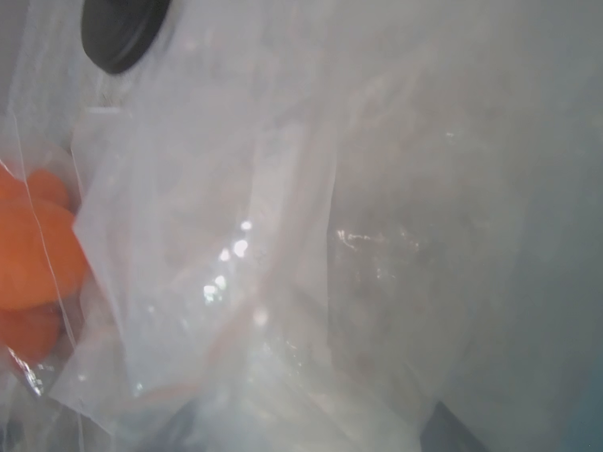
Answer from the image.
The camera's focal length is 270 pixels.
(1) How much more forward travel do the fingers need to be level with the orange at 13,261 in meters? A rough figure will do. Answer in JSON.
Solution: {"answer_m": 0.10}
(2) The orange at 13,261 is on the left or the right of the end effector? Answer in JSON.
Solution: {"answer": "left"}
